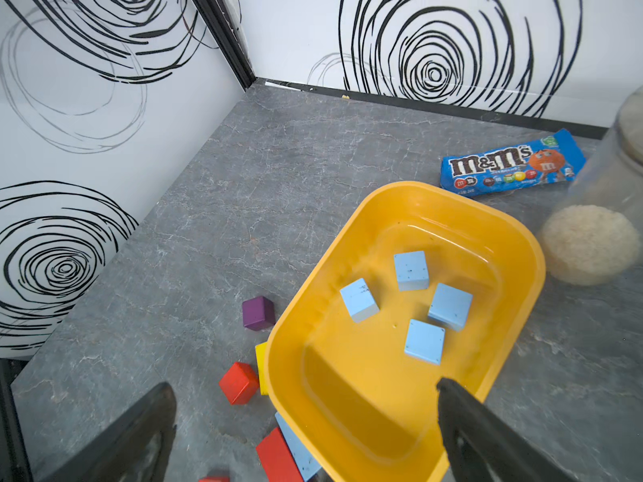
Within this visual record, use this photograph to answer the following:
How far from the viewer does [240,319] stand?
0.352 m

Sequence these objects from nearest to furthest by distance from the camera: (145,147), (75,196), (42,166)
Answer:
(42,166) → (75,196) → (145,147)

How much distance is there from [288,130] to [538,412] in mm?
473

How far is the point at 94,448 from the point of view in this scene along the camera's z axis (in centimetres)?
6.2

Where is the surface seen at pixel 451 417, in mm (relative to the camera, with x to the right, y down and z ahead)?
(41, 52, 89)

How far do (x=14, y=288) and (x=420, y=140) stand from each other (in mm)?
718

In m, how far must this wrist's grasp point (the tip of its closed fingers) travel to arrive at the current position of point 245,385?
0.224

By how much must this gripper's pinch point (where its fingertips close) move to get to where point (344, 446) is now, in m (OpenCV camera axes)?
(0.025, 0.119, 0.146)

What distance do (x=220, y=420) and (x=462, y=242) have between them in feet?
1.078

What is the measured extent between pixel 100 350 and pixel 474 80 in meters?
0.669

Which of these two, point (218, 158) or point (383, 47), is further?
point (218, 158)

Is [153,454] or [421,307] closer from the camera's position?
[153,454]

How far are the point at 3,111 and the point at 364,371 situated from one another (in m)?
0.603

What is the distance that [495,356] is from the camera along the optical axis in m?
0.203

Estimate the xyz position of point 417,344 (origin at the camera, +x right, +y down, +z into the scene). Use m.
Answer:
(0.086, 0.087, 0.251)

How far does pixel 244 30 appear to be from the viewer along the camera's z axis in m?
0.560

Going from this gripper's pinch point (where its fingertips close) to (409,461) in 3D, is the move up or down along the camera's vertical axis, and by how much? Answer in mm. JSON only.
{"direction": "down", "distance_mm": 123}

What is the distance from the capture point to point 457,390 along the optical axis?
0.287ft

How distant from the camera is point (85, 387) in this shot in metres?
0.380

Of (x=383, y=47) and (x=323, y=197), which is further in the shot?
(x=383, y=47)

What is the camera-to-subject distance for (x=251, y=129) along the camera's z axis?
0.523 metres

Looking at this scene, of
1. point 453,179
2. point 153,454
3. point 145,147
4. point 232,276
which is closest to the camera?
point 153,454

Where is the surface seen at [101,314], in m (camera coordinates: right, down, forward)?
(-0.374, 0.116, 0.434)

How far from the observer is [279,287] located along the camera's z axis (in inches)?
14.03

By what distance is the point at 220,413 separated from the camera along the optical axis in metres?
0.308

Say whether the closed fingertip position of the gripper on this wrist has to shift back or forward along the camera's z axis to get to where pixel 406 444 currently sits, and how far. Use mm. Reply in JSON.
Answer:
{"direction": "forward", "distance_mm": 150}

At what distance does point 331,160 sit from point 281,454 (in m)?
0.356
